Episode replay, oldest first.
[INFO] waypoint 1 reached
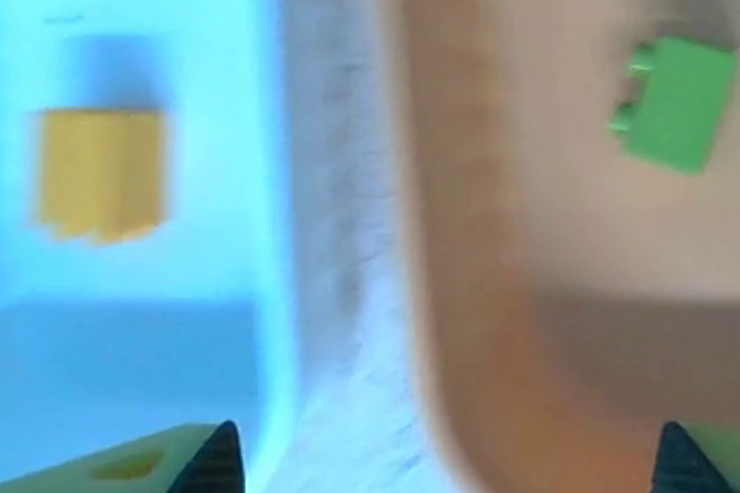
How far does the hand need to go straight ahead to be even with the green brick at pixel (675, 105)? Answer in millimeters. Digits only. 124
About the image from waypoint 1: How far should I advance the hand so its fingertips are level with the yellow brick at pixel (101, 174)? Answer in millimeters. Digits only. 167
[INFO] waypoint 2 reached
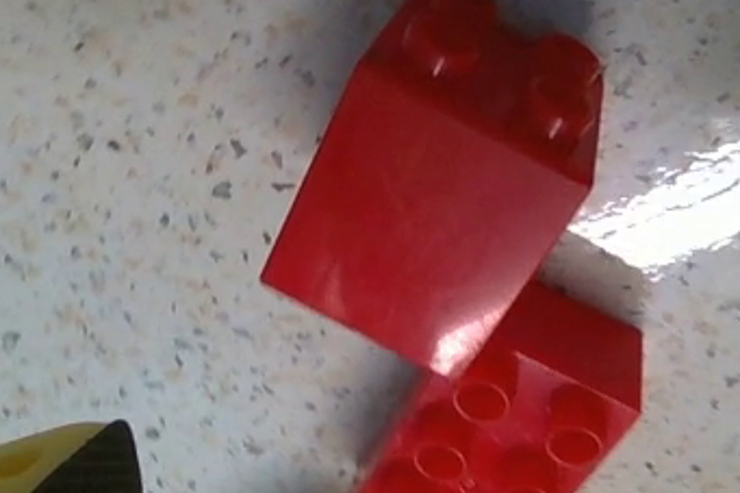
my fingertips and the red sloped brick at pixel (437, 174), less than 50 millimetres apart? yes
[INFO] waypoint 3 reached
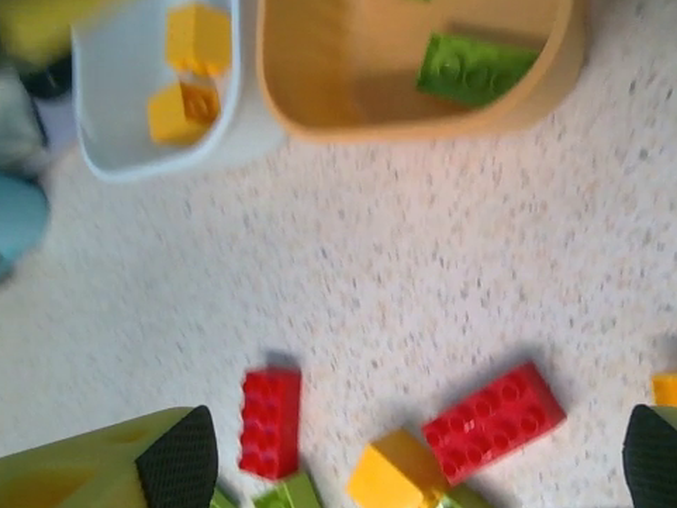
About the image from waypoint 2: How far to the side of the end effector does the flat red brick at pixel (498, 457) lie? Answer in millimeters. 9 to the right
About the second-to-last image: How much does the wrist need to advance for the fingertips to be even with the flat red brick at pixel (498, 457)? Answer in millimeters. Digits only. 36
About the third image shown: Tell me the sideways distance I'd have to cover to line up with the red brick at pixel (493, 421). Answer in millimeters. 36 to the right
